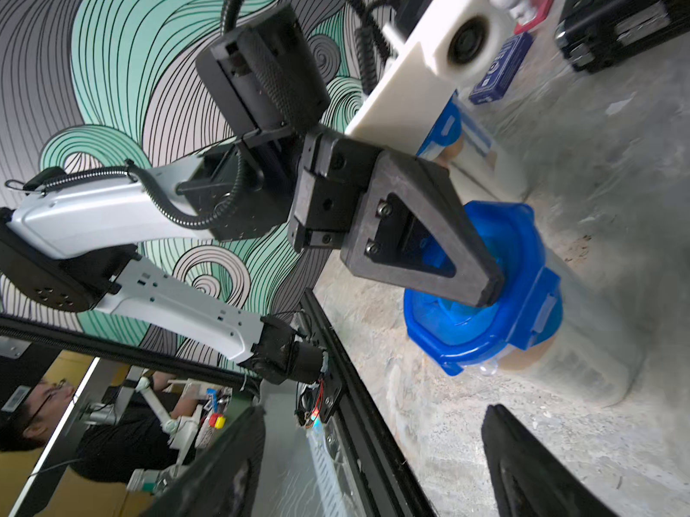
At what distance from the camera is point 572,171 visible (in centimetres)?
27.2

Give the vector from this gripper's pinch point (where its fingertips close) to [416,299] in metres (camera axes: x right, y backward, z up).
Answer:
(0.035, -0.073, 0.027)

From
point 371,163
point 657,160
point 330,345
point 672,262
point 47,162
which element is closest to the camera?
point 371,163

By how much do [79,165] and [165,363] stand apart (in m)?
0.440

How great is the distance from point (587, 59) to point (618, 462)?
1.105 feet

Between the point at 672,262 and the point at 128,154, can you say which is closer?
the point at 672,262

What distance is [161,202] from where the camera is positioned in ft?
0.831

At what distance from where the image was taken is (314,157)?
0.498ft

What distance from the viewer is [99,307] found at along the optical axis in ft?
1.211

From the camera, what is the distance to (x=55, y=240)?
30.2cm

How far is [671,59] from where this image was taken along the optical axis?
9.14 inches

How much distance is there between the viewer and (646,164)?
0.219m

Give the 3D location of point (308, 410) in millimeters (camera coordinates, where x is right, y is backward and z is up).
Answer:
(-61, -512, -245)

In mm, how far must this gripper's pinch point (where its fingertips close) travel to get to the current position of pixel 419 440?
259

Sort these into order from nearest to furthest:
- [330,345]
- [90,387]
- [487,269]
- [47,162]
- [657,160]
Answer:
1. [487,269]
2. [657,160]
3. [330,345]
4. [47,162]
5. [90,387]

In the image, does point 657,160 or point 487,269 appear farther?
point 657,160

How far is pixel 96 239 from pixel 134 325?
0.505 metres

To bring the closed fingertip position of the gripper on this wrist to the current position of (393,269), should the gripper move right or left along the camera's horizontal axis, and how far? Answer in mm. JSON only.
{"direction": "right", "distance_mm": 19}

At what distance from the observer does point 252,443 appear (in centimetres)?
8.8

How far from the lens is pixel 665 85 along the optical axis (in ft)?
0.751

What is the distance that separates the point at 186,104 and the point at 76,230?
1.568 feet

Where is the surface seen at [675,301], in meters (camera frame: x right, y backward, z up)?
(0.220, -0.176, -0.027)

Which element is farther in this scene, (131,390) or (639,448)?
(131,390)

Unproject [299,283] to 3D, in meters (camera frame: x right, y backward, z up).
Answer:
(-0.123, -0.831, -0.064)

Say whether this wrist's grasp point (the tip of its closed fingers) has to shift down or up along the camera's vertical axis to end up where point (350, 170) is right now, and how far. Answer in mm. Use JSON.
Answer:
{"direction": "up", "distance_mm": 92}

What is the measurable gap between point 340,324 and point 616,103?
482 mm

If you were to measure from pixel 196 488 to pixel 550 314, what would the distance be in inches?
5.45
